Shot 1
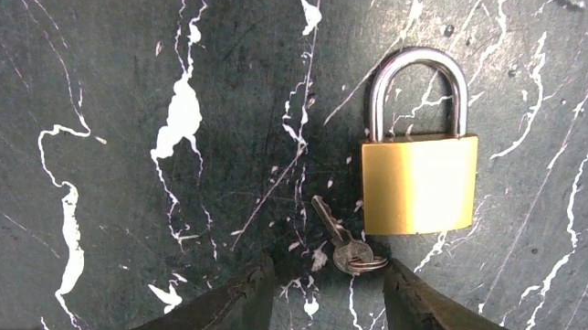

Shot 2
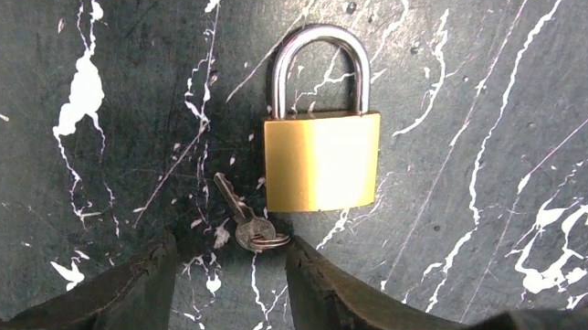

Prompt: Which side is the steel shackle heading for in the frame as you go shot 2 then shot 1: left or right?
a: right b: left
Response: a: right

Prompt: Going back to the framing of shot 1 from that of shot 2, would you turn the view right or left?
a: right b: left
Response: b: left

